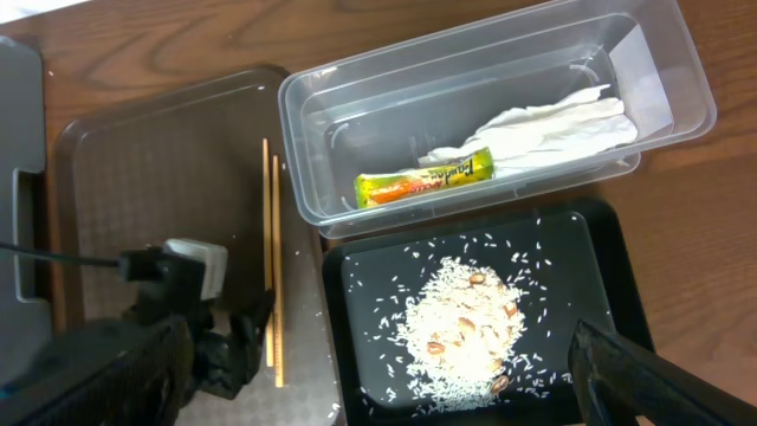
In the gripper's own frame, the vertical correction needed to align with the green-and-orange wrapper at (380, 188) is 6 centimetres down.
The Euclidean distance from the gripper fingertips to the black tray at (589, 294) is 34 centimetres.
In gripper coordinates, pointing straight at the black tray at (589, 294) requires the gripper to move down.
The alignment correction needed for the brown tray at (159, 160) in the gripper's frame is 25 centimetres left and 6 centimetres down.
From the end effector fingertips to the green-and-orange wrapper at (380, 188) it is 28 centimetres.
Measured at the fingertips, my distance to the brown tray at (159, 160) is 44 centimetres.
